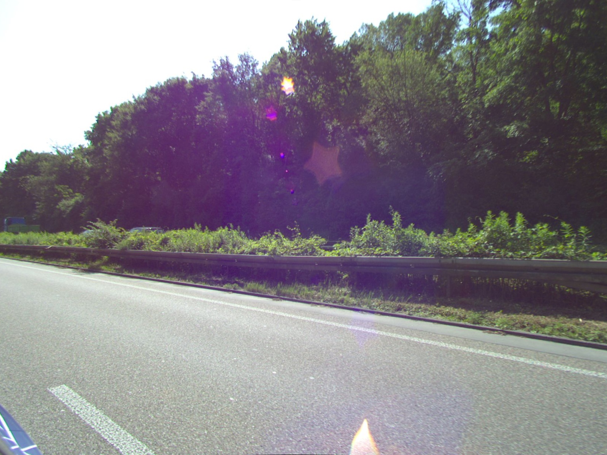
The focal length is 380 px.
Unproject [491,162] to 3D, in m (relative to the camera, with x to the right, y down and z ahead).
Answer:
(10.18, -3.43, 20.63)

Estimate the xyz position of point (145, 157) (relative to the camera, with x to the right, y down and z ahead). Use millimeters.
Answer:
(-18001, -7732, 42755)

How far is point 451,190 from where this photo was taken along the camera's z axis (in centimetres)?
2260

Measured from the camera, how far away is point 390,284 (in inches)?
307

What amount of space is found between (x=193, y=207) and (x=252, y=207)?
9757mm

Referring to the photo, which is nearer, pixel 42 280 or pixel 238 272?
pixel 238 272

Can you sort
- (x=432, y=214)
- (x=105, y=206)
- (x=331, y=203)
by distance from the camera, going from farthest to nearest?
(x=105, y=206), (x=331, y=203), (x=432, y=214)

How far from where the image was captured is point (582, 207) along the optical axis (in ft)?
63.4

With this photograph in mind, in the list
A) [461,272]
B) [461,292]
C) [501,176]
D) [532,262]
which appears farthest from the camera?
[501,176]

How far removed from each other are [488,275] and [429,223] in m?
18.6

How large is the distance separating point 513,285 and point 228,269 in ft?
24.2

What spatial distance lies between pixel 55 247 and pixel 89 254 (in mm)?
4454

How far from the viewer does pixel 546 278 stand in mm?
5832

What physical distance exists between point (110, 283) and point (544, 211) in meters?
21.0

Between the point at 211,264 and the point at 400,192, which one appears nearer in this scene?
the point at 211,264

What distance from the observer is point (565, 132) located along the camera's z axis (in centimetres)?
2173

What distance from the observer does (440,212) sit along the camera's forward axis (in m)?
25.5

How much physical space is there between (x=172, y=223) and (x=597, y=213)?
1523 inches

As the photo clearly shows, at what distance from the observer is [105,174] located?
55.1 meters

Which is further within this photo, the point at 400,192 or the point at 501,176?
the point at 400,192

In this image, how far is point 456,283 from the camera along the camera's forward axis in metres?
6.70

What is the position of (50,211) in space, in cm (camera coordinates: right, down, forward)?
(-4865, -294, 7206)

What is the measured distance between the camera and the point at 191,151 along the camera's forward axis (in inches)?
1725
